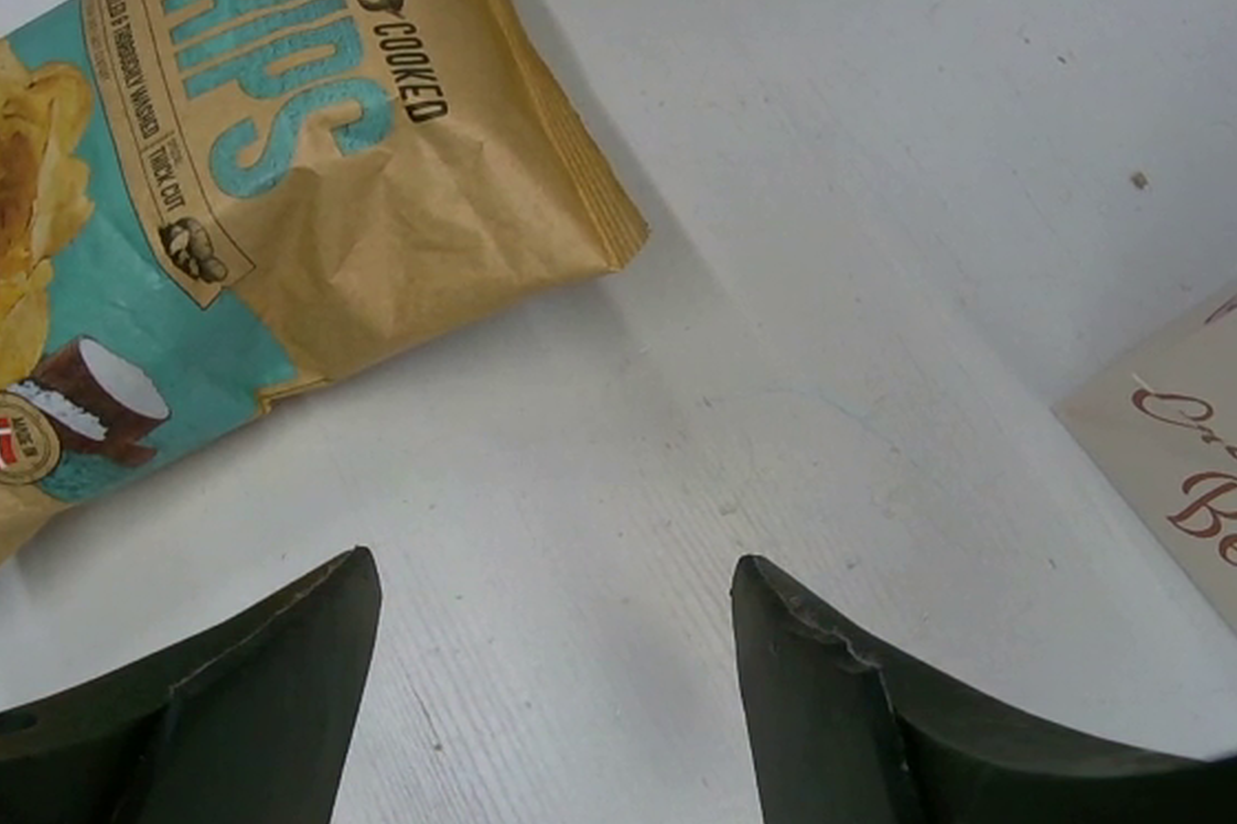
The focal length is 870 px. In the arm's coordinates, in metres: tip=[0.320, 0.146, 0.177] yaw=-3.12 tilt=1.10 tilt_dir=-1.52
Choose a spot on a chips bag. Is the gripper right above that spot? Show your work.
Chips bag: at (263, 164)
Spot straight below the gripper: (595, 621)
Offset right in the image ~ -0.090 m
Offset up in the image ~ 0.120 m
Image right, in the arm's axes = (cos(yaw), sin(yaw)) = (cos(-3.12), sin(-3.12)) = (-1.000, -0.022)
Image up, in the arm's axes = (-sin(yaw), cos(yaw)) = (0.022, -1.000)
Move = offset right * image right + offset up * image up = -0.090 * (-1.000, -0.022) + 0.120 * (0.022, -1.000) = (0.093, -0.118) m
Goal = tip + move = (0.320, 0.146) + (0.093, -0.118) = (0.413, 0.028) m
Length of the move = sqrt(0.093**2 + (-0.118)**2) = 0.150 m
Lined up (within 0.02 m)? 0.150 >= 0.02, so no
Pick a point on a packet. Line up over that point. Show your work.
Packet: at (1185, 424)
Spot straight below the gripper: (595, 621)
Offset right in the image ~ 0.174 m
Offset up in the image ~ 0.055 m
Image right, in the arm's axes = (cos(yaw), sin(yaw)) = (cos(-3.12), sin(-3.12)) = (-1.000, -0.022)
Image up, in the arm's axes = (-sin(yaw), cos(yaw)) = (0.022, -1.000)
Move = offset right * image right + offset up * image up = 0.174 * (-1.000, -0.022) + 0.055 * (0.022, -1.000) = (-0.173, -0.059) m
Goal = tip + move = (0.320, 0.146) + (-0.173, -0.059) = (0.147, 0.087) m
Length of the move = sqrt((-0.173)**2 + (-0.059)**2) = 0.183 m
Lined up to begin with (within 0.02 m)? 0.183 >= 0.02, so no
